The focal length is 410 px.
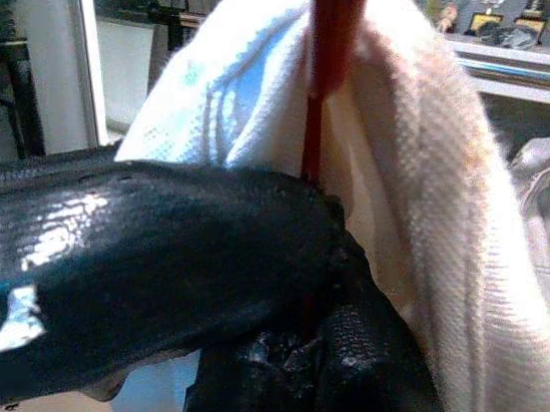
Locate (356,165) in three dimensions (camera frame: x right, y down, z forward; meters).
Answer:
(0.014, -0.007, 0.072)

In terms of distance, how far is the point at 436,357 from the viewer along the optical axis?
69 mm

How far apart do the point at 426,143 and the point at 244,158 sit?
0.027m

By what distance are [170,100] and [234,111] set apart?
1.1cm

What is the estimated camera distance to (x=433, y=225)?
6.4cm

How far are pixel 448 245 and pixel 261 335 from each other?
3.2 centimetres

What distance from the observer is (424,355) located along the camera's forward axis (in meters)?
0.068

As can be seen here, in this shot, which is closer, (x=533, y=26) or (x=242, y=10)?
(x=242, y=10)

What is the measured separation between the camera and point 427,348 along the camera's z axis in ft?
0.227

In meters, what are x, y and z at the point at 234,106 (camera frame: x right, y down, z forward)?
(-0.006, -0.015, 0.062)

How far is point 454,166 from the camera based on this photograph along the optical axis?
0.061 meters

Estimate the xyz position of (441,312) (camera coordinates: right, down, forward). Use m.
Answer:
(0.027, 0.018, 0.067)

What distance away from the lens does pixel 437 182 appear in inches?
2.45

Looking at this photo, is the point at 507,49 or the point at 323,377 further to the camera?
the point at 507,49

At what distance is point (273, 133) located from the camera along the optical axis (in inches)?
2.48

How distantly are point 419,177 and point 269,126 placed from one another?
2.4 centimetres

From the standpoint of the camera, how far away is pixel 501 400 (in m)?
0.071

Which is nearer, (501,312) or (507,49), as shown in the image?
(501,312)

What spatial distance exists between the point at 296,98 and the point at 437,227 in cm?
3.0

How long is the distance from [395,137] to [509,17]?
42.85 inches

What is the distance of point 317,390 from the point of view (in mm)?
61
